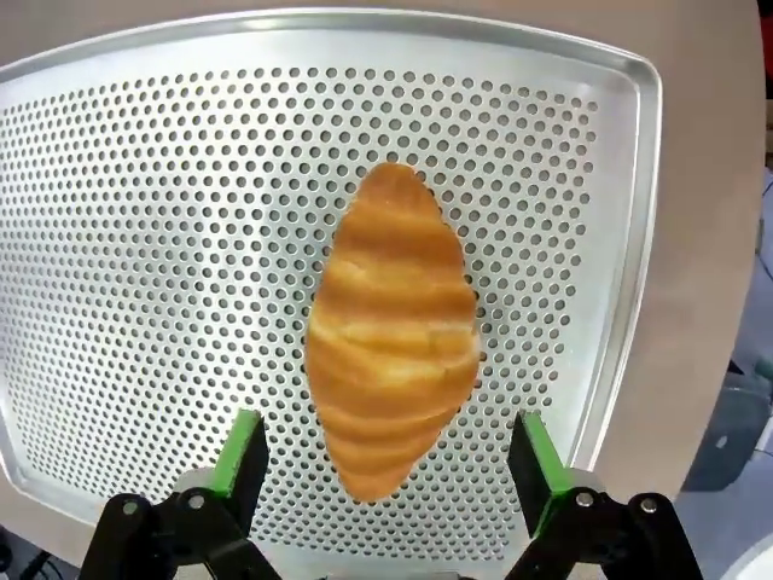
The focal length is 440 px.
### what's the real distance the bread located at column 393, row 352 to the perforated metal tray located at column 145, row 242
about 5 inches

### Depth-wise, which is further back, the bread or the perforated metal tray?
the perforated metal tray

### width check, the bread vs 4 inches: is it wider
nope

